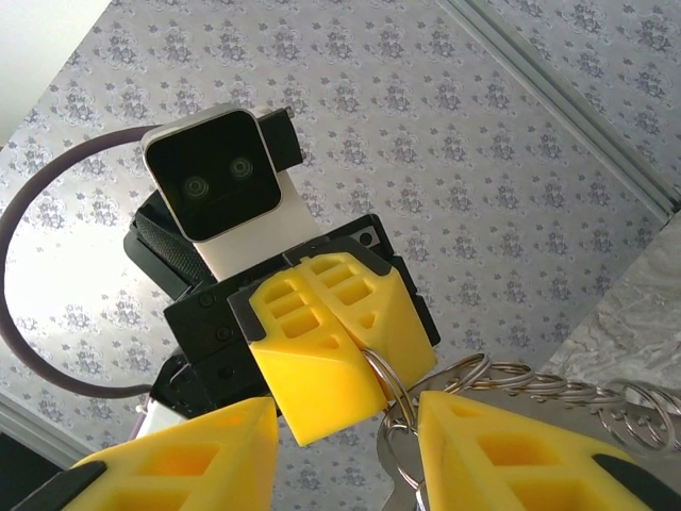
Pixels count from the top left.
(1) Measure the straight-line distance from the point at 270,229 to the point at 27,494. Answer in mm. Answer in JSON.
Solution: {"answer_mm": 946}
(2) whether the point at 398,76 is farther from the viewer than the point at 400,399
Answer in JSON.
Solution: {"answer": true}
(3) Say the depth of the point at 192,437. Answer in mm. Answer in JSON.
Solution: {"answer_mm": 72}
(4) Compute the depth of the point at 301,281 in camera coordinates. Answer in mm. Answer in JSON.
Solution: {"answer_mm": 143}
